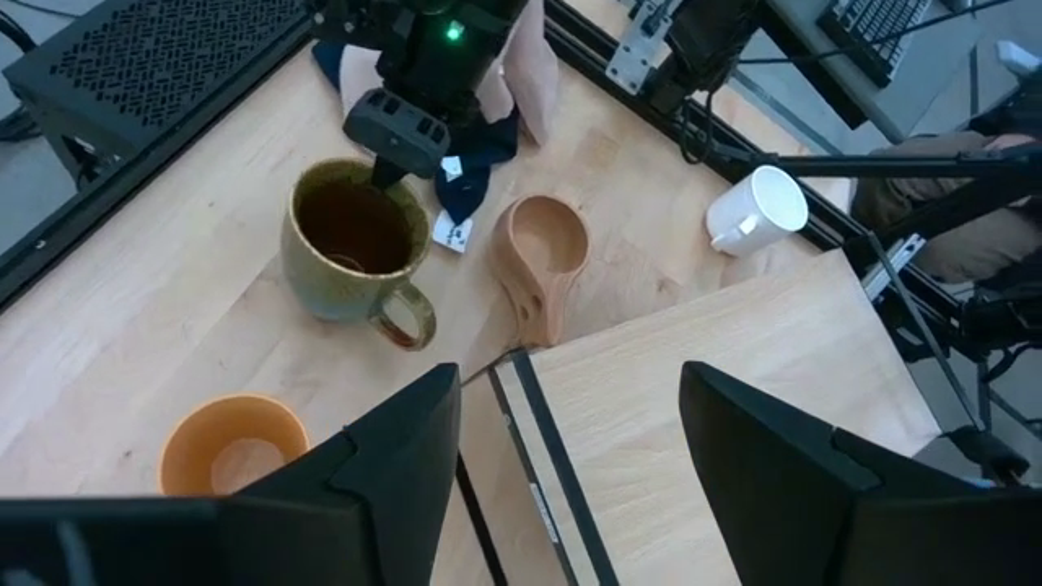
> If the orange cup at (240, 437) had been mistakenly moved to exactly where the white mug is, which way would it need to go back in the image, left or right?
left
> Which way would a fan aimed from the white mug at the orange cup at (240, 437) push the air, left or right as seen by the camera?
left
